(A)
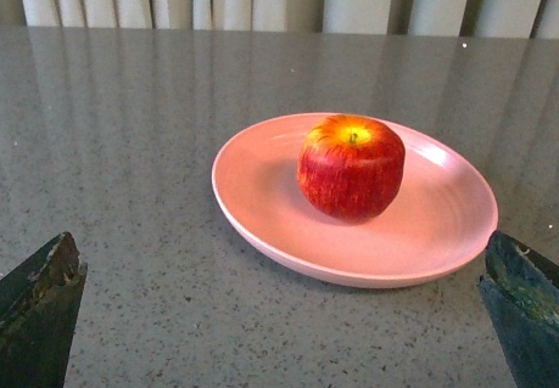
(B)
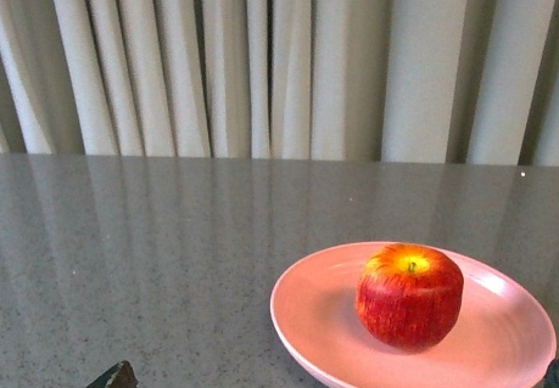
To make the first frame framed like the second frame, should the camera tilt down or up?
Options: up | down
up
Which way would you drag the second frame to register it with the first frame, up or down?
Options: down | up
up
